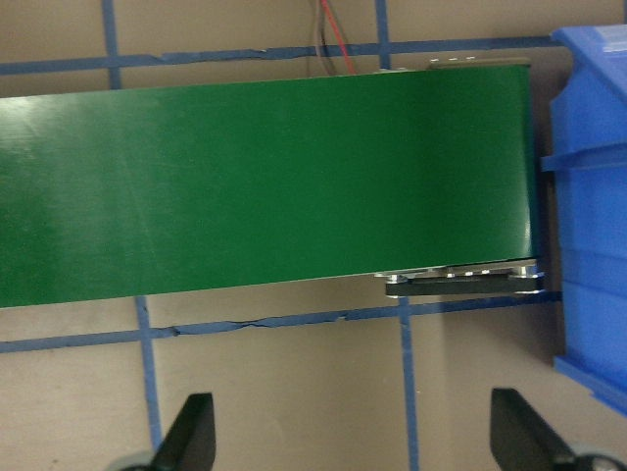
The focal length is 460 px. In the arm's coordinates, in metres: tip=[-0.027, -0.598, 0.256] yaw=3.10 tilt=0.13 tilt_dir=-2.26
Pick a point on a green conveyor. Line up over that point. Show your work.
Green conveyor: pixel (181, 188)
Where the gripper would land: (307, 296)
Gap right in the picture ≈ -0.095 m
Gap up in the picture ≈ 0.093 m
Picture right, in the arm's axes = (cos(yaw), sin(yaw)) = (cos(3.10), sin(3.10)) = (-0.999, 0.042)
Picture up, in the arm's axes = (-sin(yaw), cos(yaw)) = (-0.042, -0.999)
Move = gap right * picture right + gap up * picture up = -0.095 * (-0.999, 0.042) + 0.093 * (-0.042, -0.999) = (0.091, -0.097) m
Goal = tip + move = (-0.027, -0.598) + (0.091, -0.097) = (0.064, -0.695) m
Length of the move = sqrt(0.091^2 + (-0.097)^2) = 0.133 m
Lined up to begin with (within 0.02 m)? 0.133 >= 0.02, so no
